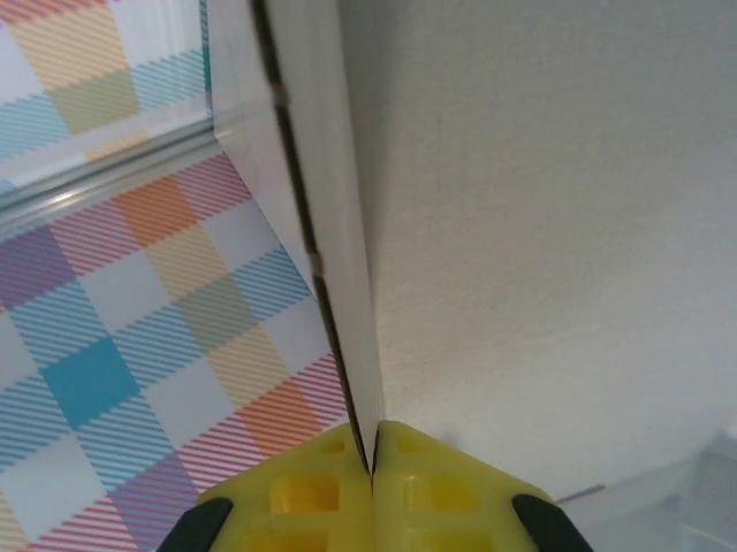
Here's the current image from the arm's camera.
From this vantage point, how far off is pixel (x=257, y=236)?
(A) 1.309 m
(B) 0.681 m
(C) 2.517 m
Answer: B
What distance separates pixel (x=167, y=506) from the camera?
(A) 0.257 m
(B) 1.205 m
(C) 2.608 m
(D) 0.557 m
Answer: D
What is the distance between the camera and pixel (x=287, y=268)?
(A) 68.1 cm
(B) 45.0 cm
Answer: A
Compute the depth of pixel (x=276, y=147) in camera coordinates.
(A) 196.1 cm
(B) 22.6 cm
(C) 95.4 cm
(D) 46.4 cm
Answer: D
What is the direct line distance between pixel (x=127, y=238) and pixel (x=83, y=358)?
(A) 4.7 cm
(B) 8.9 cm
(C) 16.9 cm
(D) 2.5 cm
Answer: C
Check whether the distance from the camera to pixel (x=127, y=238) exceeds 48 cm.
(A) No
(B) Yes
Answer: B
